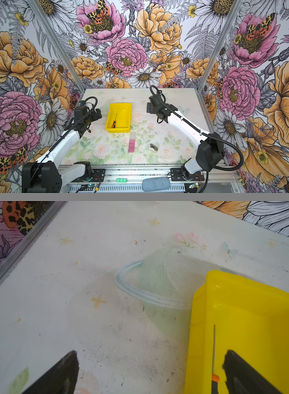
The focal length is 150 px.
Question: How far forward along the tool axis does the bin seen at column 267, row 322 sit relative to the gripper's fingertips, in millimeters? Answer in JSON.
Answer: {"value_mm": 157}

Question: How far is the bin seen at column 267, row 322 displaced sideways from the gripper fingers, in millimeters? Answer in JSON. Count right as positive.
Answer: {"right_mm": 227}

